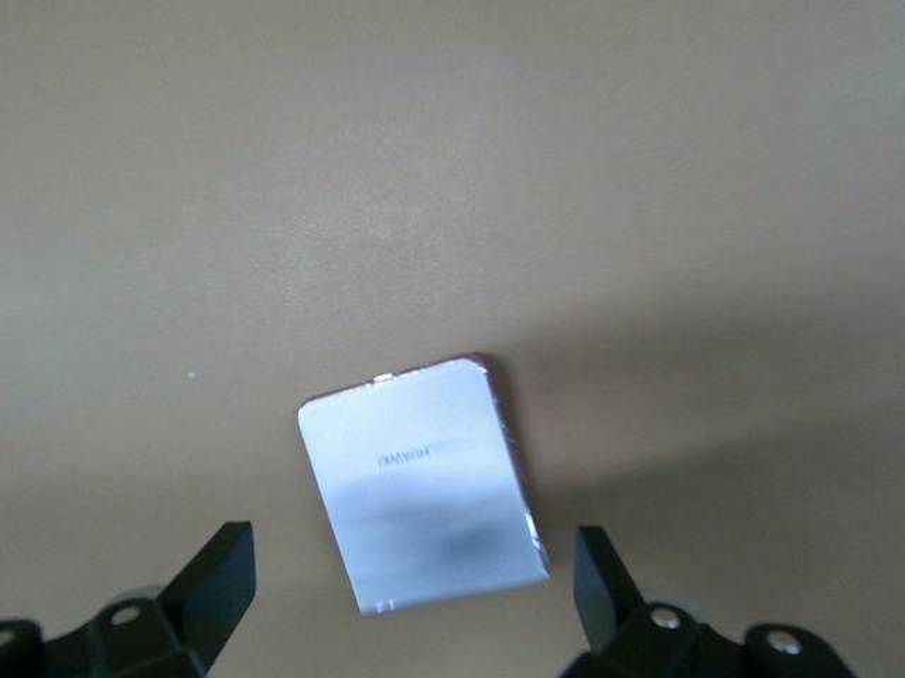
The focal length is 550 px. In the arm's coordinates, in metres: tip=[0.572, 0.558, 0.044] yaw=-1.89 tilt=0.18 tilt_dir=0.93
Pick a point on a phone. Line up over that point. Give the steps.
Phone: pixel (422, 482)
Spot straight below the gripper: (440, 503)
Error right in the image ≈ -0.007 m
Error up in the image ≈ 0.007 m
Image right, in the arm's axes = (cos(yaw), sin(yaw)) = (cos(-1.89), sin(-1.89)) = (-0.314, -0.949)
Image up, in the arm's axes = (-sin(yaw), cos(yaw)) = (0.949, -0.314)
Move = error right * image right + error up * image up = -0.007 * (-0.314, -0.949) + 0.007 * (0.949, -0.314) = (0.009, 0.004) m
Goal = tip + move = (0.572, 0.558) + (0.009, 0.004) = (0.581, 0.562) m
Length of the move = sqrt(0.009^2 + 0.004^2) = 0.010 m
Lined up before moving (within 0.02 m)? 0.010 < 0.02, so yes
